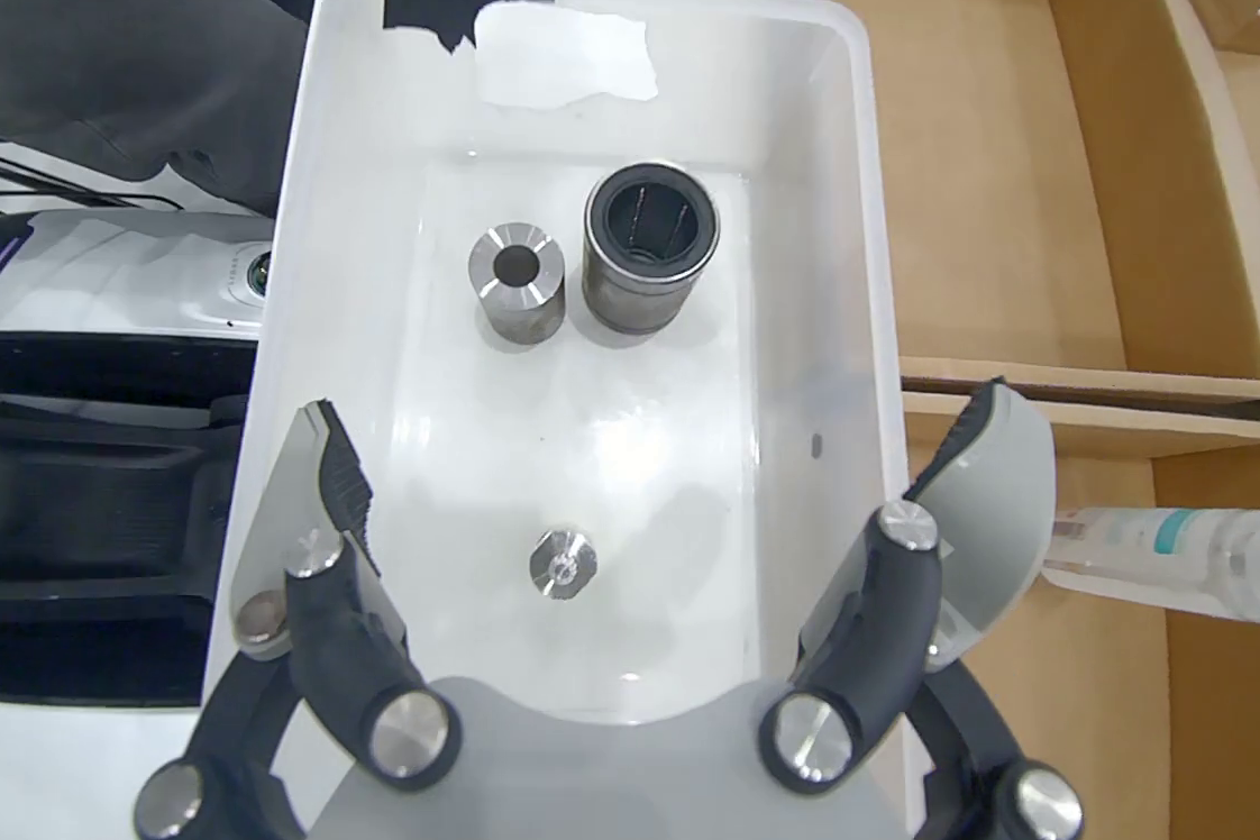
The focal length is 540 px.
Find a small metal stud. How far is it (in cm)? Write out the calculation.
Pixel: (564, 566)
Endpoints: (537, 588), (587, 538)
Size in the image = √((587 - 537)² + (588 - 538)²) = 71 px
True size ≈ 2.5 cm
Depth = focal length · true size / size in the image = 540 · 2.5 / 71 = 19.0 cm
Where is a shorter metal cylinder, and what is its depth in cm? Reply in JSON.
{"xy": [518, 285], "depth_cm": 22.6}
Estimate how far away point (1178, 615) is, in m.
0.253
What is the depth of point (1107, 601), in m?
0.258
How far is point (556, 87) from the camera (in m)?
0.236
